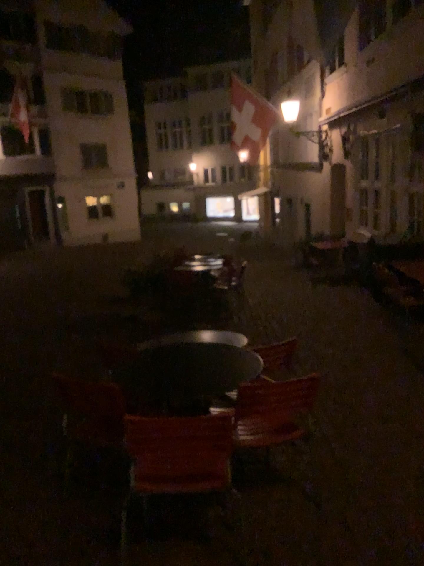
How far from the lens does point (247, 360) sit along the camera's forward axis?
2553 mm

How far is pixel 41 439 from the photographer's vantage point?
3295 millimetres

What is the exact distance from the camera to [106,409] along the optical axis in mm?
2346

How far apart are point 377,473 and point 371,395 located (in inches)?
46.0

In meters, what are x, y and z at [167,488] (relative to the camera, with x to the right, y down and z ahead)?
(-0.18, 0.90, 2.03)

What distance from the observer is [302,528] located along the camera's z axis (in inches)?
92.3

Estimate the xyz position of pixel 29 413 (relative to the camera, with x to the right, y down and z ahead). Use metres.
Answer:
(-1.43, 1.07, 3.74)

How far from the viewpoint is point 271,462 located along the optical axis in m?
2.97

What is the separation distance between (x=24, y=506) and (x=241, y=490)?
117 centimetres

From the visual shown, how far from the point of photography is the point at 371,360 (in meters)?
4.73

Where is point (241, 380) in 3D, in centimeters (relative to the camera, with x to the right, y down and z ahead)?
(15, 51, 236)

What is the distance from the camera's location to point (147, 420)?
1.88 metres

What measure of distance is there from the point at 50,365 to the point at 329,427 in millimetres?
2940

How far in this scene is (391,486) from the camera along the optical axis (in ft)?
8.71

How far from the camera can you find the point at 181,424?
188 cm
